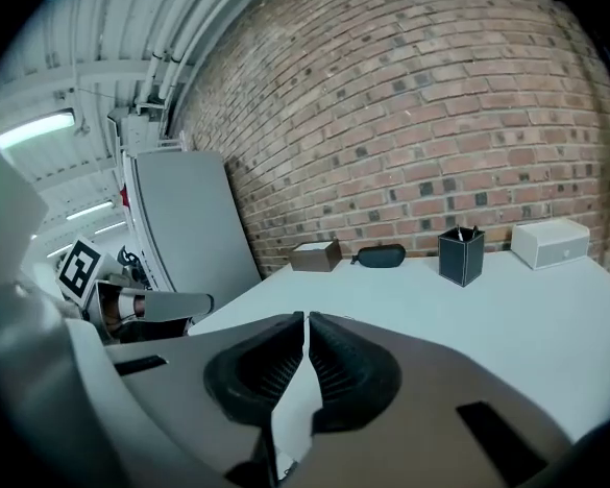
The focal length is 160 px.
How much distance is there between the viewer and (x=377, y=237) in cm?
56.7

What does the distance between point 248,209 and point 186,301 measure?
885 mm

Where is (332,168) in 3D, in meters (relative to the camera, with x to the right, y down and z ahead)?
(0.106, -0.294, 0.567)

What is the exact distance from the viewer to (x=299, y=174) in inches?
25.88

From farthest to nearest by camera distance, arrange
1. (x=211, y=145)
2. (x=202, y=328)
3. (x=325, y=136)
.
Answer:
(x=211, y=145), (x=325, y=136), (x=202, y=328)

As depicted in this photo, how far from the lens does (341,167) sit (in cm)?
54.7

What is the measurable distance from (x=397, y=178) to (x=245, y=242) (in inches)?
34.08

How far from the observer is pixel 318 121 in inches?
20.32

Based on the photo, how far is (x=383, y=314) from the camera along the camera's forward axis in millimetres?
324

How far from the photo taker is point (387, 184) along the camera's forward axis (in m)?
0.479

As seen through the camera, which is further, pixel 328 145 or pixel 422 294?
pixel 328 145

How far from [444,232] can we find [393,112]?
0.431 m

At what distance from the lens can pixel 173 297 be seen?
0.134 meters

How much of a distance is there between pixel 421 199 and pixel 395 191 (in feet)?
0.300

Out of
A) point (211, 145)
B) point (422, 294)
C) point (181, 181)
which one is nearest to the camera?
point (422, 294)

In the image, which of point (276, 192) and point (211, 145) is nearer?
point (276, 192)

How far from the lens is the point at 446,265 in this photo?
321 mm

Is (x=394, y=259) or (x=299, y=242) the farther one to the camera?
(x=299, y=242)

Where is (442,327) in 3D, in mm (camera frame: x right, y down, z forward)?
(261, 164, 224)

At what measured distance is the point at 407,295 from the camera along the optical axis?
0.348m

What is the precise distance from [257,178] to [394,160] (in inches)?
26.98

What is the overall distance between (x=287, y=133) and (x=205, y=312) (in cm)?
73.1

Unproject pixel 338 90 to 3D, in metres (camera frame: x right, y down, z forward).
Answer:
(0.122, -0.563, 0.424)
